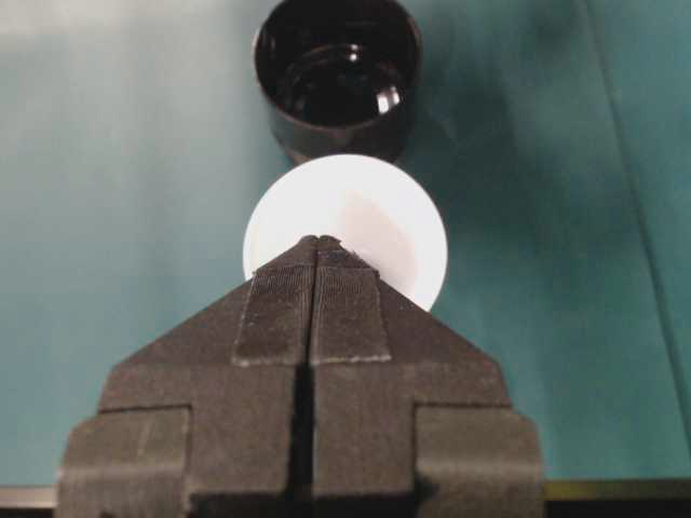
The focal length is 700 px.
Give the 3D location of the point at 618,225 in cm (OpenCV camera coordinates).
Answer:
(13.6, -2.2, 34.5)

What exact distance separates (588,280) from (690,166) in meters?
0.078

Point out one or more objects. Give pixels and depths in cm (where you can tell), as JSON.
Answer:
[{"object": "holder", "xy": [337, 76], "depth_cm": 35.8}, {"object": "cup", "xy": [357, 204]}]

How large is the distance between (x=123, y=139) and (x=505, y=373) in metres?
0.230

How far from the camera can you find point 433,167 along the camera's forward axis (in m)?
0.357

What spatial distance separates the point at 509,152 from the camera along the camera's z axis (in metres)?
0.356

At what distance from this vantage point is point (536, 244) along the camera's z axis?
0.346 meters

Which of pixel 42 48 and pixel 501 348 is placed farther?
pixel 42 48

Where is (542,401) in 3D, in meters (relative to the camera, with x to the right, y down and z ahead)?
(0.095, 0.063, 0.331)

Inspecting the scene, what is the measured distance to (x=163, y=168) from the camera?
36.6cm

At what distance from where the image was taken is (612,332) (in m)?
0.335

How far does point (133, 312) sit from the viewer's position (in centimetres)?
35.2

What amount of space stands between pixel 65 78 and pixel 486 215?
23.7cm

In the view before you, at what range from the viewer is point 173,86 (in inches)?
14.77

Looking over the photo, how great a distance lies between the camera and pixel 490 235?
348 mm

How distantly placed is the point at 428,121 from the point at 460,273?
0.081m

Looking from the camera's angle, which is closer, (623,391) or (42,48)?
(623,391)
